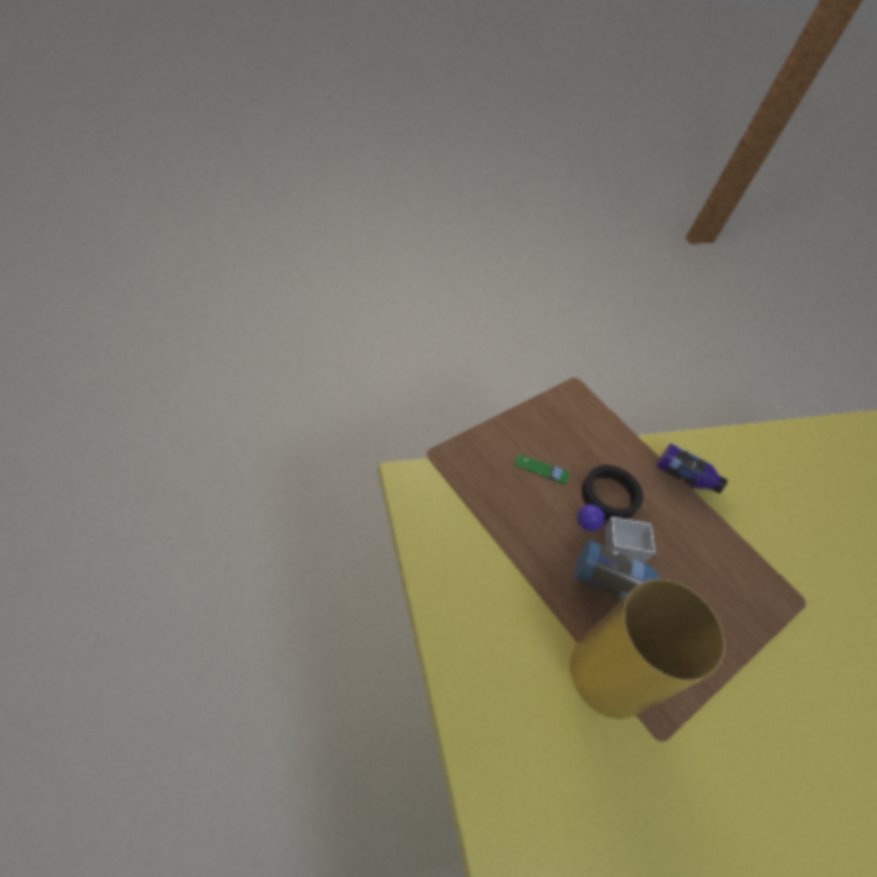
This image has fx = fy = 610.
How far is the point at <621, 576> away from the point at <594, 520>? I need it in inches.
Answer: 4.2
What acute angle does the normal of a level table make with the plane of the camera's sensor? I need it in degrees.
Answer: 52
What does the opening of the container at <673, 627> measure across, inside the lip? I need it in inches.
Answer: 4.7
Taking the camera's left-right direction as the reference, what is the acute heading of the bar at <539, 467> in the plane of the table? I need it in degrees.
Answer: 18
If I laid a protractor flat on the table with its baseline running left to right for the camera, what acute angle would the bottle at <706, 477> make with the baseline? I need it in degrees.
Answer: 30
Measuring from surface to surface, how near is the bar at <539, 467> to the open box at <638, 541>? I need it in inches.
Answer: 3.7
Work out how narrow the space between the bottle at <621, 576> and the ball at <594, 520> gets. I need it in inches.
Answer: 1.3
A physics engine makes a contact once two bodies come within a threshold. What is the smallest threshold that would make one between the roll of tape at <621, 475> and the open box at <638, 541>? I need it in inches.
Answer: 0.5
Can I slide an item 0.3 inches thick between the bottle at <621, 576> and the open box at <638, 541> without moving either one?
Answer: Yes.
